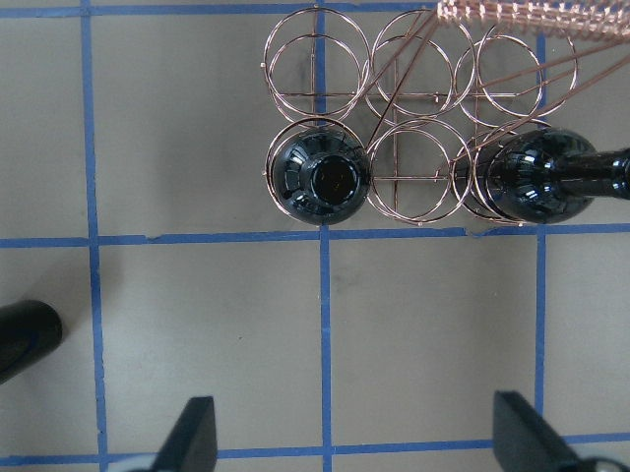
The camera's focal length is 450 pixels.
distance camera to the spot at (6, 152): 47.3 cm
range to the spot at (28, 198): 47.7 cm
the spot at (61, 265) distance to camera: 48.3 cm
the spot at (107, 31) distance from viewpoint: 46.9 cm
